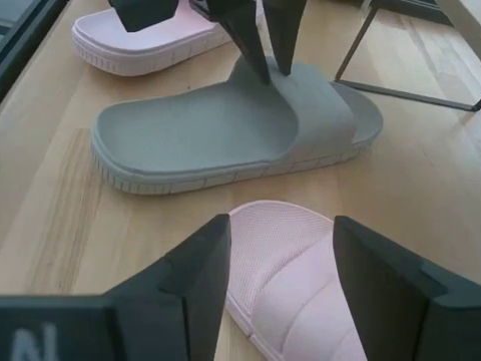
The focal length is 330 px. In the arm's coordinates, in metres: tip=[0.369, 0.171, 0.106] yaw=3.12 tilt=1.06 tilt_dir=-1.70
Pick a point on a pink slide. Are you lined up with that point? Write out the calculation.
Pink slide: at (288, 309)
Spot straight below the gripper: (237, 324)
Gap right in the picture: about 0.021 m
Gap up in the picture: about -0.001 m
Picture right, in the arm's axes = (cos(yaw), sin(yaw)) = (cos(3.12), sin(3.12)) = (-1.000, 0.022)
Picture up, in the arm's axes = (-sin(yaw), cos(yaw)) = (-0.022, -1.000)
Move = gap right * picture right + gap up * picture up = 0.021 * (-1.000, 0.022) + (-0.001) * (-0.022, -1.000) = (-0.021, 0.001) m
New position = tip + move = (0.369, 0.171) + (-0.021, 0.001) = (0.348, 0.172) m
Distance to move = sqrt((-0.021)^2 + 0.001^2) = 0.021 m
Lined up (within 0.02 m)? 0.021 >= 0.02, so no
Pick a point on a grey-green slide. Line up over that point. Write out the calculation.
Grey-green slide: at (243, 129)
Spot straight below the gripper: (237, 324)
Gap right in the picture: about -0.003 m
Gap up in the picture: about 0.148 m
Picture right, in the arm's axes = (cos(yaw), sin(yaw)) = (cos(3.12), sin(3.12)) = (-1.000, 0.022)
Picture up, in the arm's axes = (-sin(yaw), cos(yaw)) = (-0.022, -1.000)
Move = gap right * picture right + gap up * picture up = -0.003 * (-1.000, 0.022) + 0.148 * (-0.022, -1.000) = (0.000, -0.148) m
New position = tip + move = (0.369, 0.171) + (0.000, -0.148) = (0.369, 0.023) m
Distance to move = sqrt(0.000^2 + (-0.148)^2) = 0.148 m
Lined up before the move (within 0.02 m)? 0.148 >= 0.02, so no
